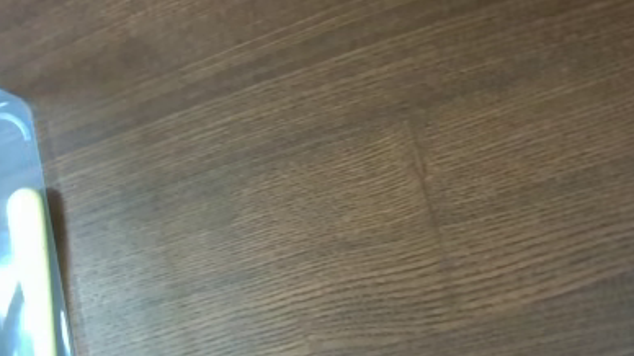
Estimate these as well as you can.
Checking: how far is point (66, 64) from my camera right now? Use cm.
32.2 cm or so.

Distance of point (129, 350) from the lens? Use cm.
Approximately 28.1 cm.

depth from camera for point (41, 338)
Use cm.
Approximately 28.6 cm.

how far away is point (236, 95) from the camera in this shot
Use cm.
Maybe 29.1 cm.

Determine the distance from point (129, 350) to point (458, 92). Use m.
About 0.217 m.

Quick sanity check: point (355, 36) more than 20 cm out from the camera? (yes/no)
yes

